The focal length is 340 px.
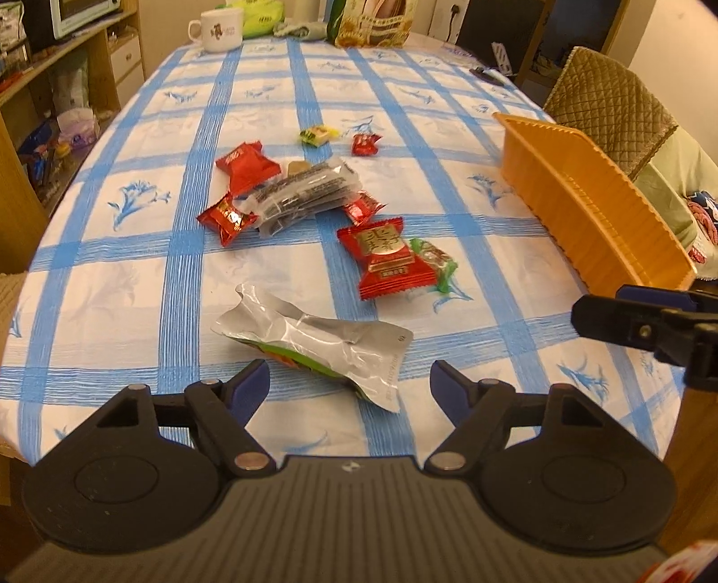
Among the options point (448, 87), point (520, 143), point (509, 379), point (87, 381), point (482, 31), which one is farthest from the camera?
point (482, 31)

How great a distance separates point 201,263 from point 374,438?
0.538ft

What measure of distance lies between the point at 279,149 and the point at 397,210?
0.444 ft

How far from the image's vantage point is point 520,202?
328mm

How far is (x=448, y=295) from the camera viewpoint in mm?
239

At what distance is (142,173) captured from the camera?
269 mm

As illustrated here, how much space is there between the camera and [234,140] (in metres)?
0.311

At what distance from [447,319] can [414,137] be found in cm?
24.2

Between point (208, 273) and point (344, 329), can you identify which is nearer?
point (344, 329)

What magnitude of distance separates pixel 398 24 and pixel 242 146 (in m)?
0.563

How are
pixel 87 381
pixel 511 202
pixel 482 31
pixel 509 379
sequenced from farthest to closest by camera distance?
pixel 482 31, pixel 511 202, pixel 509 379, pixel 87 381

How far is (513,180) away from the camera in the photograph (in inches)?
13.03

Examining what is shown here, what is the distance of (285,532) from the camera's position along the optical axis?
0.136ft

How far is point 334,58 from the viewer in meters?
0.507

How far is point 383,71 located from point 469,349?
50.5cm

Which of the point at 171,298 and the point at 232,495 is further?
the point at 171,298

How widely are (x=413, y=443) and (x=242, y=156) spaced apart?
9.91 inches

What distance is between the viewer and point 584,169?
1.231 ft

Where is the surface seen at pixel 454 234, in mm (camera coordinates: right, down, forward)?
(90, -42, 277)

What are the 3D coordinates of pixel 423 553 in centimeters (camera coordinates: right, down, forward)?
(1.1, 4.0, 3.7)

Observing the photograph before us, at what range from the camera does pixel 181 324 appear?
194mm

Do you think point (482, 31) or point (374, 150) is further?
point (482, 31)

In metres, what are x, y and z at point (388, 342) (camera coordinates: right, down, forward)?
(0.023, 0.035, 0.196)
